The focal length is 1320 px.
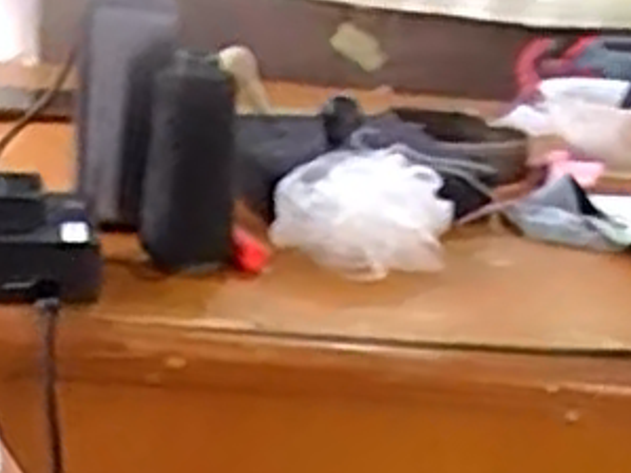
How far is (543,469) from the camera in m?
0.627

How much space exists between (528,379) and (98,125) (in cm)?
27.4

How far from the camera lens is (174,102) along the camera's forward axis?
26.18 inches

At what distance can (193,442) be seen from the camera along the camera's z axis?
665 mm

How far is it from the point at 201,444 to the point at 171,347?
7.1 cm

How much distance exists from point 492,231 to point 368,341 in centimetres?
20.6

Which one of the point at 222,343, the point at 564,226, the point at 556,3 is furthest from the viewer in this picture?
the point at 556,3

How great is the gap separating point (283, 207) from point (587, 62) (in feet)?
1.647

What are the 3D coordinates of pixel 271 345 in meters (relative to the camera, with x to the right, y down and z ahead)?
(-0.021, 0.051, 0.621)

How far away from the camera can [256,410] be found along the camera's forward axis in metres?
0.642

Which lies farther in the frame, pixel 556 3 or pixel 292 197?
pixel 556 3

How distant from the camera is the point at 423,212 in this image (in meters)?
0.720

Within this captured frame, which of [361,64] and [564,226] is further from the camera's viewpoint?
[361,64]

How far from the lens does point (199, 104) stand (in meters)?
0.669

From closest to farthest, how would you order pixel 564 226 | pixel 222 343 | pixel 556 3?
1. pixel 222 343
2. pixel 564 226
3. pixel 556 3

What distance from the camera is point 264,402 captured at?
638mm

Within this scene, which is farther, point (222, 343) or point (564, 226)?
point (564, 226)

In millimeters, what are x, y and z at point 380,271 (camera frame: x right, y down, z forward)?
(34, 18, 693)

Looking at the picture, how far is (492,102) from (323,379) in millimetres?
626

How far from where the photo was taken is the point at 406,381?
0.627m

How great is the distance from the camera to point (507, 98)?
1.192m

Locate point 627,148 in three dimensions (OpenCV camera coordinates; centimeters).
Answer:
(22.6, -6.3, 94.3)

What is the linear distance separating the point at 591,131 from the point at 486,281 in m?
0.261
